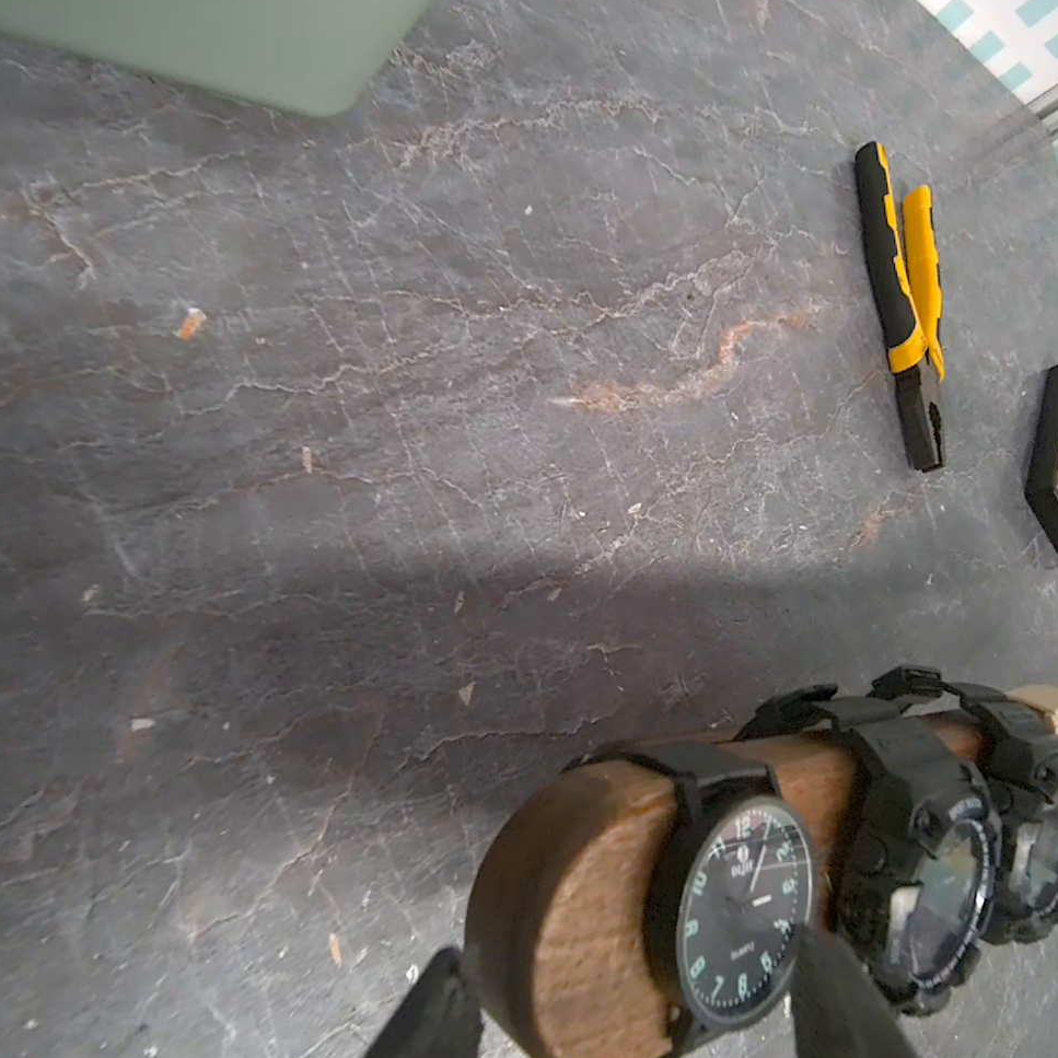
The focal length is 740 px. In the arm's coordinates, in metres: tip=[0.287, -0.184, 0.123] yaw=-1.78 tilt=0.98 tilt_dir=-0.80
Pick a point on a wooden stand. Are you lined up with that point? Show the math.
Wooden stand: pixel (555, 948)
Spot straight below the gripper: (520, 954)
Error right in the picture ≈ 0.006 m
Error up in the picture ≈ 0.000 m
Picture right, in the arm's axes = (cos(yaw), sin(yaw)) = (cos(-1.78), sin(-1.78)) = (-0.208, -0.978)
Picture up, in the arm's axes = (-sin(yaw), cos(yaw)) = (0.978, -0.208)
Move = error right × picture right + error up × picture up = 0.006 × (-0.208, -0.978) + 0.000 × (0.978, -0.208) = (-0.001, -0.006) m
New position = tip + move = (0.287, -0.184) + (-0.001, -0.006) = (0.286, -0.190) m
Distance to move = √((-0.001)² + (-0.006)²) = 0.006 m
Lined up (within 0.02 m)? 0.006 < 0.02, so yes
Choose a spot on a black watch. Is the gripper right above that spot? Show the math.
Black watch: pixel (730, 897)
Spot straight below the gripper: (520, 954)
Error right in the picture ≈ 0.040 m
Error up in the picture ≈ 0.005 m
Picture right, in the arm's axes = (cos(yaw), sin(yaw)) = (cos(-1.78), sin(-1.78)) = (-0.208, -0.978)
Picture up, in the arm's axes = (-sin(yaw), cos(yaw)) = (0.978, -0.208)
Move = error right × picture right + error up × picture up = 0.040 × (-0.208, -0.978) + 0.005 × (0.978, -0.208) = (-0.003, -0.040) m
New position = tip + move = (0.287, -0.184) + (-0.003, -0.040) = (0.284, -0.224) m
Distance to move = √((-0.003)² + (-0.040)²) = 0.040 m
Lined up (within 0.02 m)? 0.040 ≥ 0.02, so no
